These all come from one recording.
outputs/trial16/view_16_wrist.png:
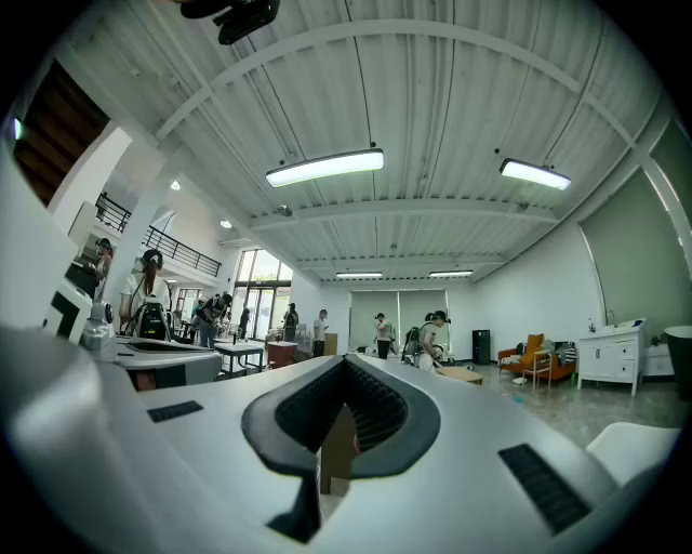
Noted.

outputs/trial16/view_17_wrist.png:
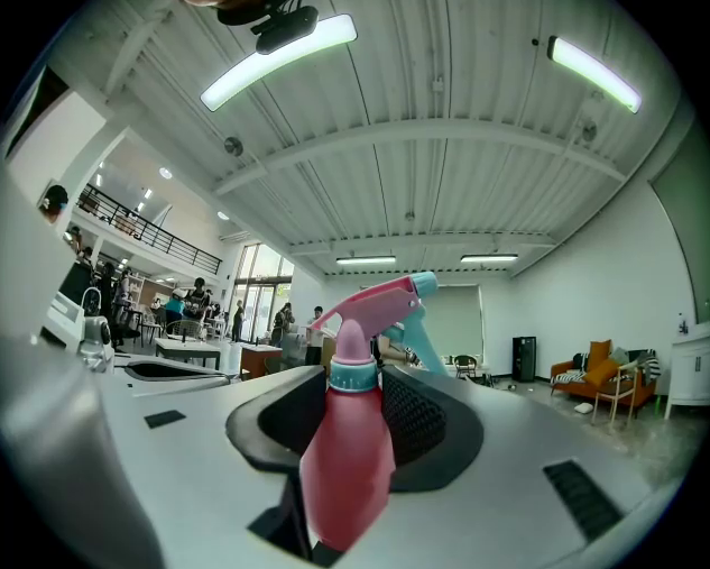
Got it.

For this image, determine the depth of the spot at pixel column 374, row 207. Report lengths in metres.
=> 2.32 m from the camera.
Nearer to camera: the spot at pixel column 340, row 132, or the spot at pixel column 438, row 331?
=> It's the spot at pixel column 340, row 132.
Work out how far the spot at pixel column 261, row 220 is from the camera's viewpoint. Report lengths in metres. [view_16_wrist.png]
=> 2.47 m.
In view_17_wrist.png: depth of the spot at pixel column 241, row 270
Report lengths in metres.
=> Depth: 6.29 m.
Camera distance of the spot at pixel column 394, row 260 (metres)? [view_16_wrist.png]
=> It's about 3.90 m away.
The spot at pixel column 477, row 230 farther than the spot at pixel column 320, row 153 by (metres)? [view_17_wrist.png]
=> Something like 1.21 m.
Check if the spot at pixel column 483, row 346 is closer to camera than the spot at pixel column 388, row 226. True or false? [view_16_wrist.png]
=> false
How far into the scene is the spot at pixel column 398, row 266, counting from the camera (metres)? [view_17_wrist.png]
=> It's 4.37 m away.
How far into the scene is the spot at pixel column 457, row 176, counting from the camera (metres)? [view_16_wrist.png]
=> 1.60 m or so.
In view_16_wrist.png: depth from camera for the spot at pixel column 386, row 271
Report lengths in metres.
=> 4.91 m or so.
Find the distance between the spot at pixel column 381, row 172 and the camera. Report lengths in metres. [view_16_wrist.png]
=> 1.72 m.
